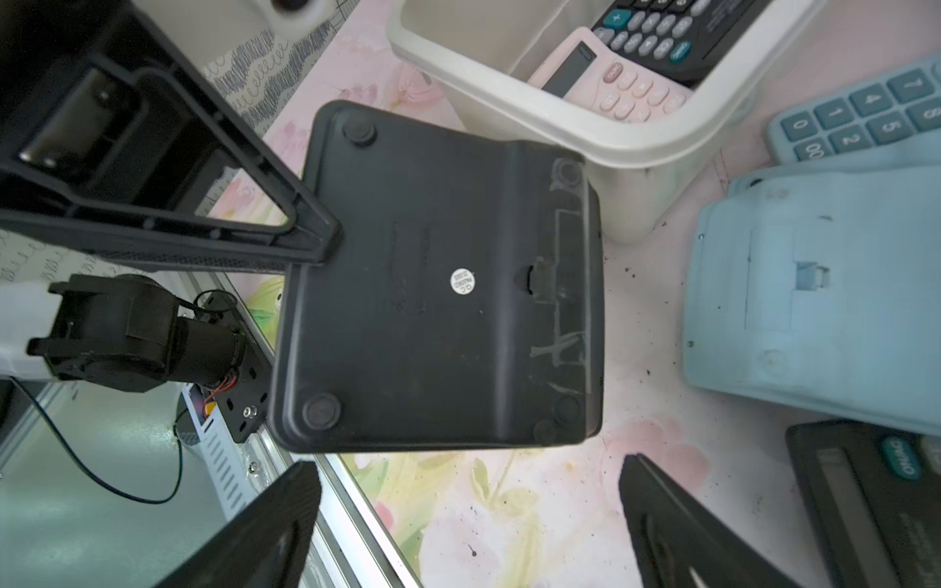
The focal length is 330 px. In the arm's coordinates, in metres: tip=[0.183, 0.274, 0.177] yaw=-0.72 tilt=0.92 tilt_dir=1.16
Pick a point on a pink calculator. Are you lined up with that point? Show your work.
Pink calculator: at (583, 74)
Going straight down, the gripper lands at: (551, 451)
Error right in the picture ≈ 0.059 m
Error up in the picture ≈ 0.275 m
Picture right, in the arm's axes = (cos(yaw), sin(yaw)) = (cos(-0.72), sin(-0.72)) = (0.752, -0.659)
Picture up, in the arm's axes = (-sin(yaw), cos(yaw)) = (0.659, 0.752)
Move = error right × picture right + error up × picture up = 0.059 × (0.752, -0.659) + 0.275 × (0.659, 0.752) = (0.226, 0.168) m
Goal = tip + move = (0.183, 0.274) + (0.226, 0.168) = (0.409, 0.442) m
Distance to move = √(0.226² + 0.168²) = 0.282 m
Lined up (within 0.02 m)? 0.282 ≥ 0.02, so no
